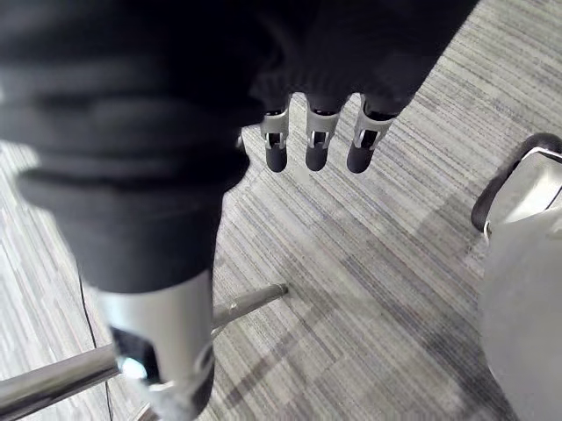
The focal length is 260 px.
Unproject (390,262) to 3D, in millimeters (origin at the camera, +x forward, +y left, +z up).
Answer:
(549, -239, -87)

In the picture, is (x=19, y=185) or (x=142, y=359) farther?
(x=142, y=359)

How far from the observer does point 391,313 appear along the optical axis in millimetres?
543

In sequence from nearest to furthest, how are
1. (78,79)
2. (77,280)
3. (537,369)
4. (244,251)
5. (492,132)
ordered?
1. (78,79)
2. (537,369)
3. (492,132)
4. (244,251)
5. (77,280)

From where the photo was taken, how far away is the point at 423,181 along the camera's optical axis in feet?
1.763

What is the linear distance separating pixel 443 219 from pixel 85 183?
0.593m

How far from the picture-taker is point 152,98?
0.044 metres

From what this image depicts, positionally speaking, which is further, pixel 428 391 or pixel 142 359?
pixel 428 391

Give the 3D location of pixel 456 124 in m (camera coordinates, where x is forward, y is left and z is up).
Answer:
(0.524, -0.358, 0.191)

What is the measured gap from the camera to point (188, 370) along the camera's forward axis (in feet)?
0.306

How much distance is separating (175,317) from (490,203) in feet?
1.882

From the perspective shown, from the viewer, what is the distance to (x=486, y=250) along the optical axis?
486mm

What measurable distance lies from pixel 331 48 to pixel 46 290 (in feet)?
4.407

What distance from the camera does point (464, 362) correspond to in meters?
0.487

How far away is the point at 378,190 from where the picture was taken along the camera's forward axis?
56.8cm

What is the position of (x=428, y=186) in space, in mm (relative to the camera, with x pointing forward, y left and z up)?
(533, -308, 69)

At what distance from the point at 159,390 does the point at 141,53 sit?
4.02 inches

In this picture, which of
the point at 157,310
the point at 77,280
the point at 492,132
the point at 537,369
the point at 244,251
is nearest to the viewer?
the point at 157,310

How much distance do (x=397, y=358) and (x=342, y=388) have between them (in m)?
0.136

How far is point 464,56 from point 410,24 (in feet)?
2.121

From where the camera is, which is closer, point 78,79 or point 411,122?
point 78,79

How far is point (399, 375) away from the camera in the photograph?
52.9 centimetres

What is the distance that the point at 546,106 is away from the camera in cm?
46.5
